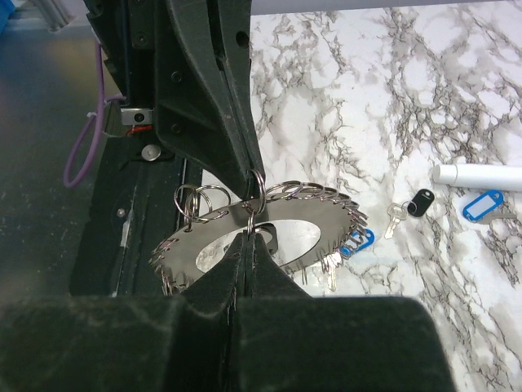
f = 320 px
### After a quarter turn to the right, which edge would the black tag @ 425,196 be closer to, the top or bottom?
Bottom

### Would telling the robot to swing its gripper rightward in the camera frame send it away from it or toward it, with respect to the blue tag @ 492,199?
Toward it

